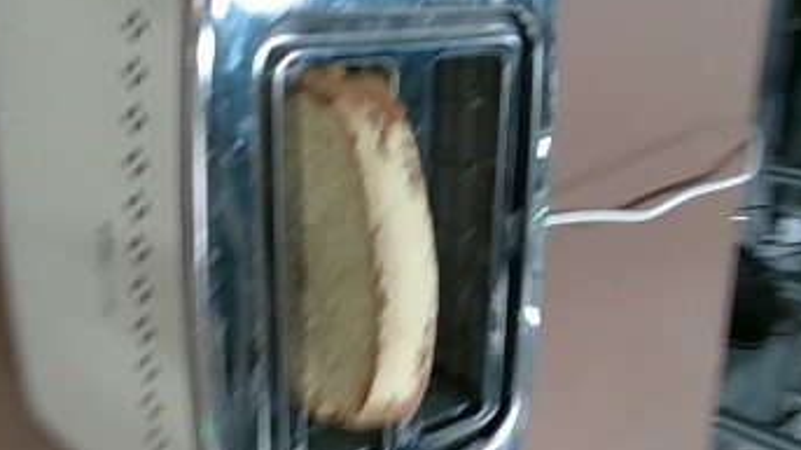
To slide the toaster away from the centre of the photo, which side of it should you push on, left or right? Right
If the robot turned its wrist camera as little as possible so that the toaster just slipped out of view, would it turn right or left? Right
